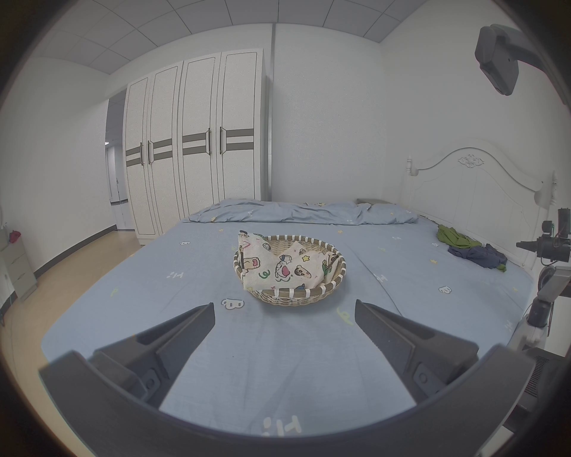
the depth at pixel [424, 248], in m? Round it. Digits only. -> 0.58
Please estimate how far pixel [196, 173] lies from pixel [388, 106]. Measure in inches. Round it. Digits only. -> 97
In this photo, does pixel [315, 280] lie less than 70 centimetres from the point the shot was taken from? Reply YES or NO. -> YES
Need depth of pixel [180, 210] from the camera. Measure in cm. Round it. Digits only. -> 136
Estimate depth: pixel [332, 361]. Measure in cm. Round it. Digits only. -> 20
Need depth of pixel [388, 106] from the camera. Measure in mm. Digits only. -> 1467
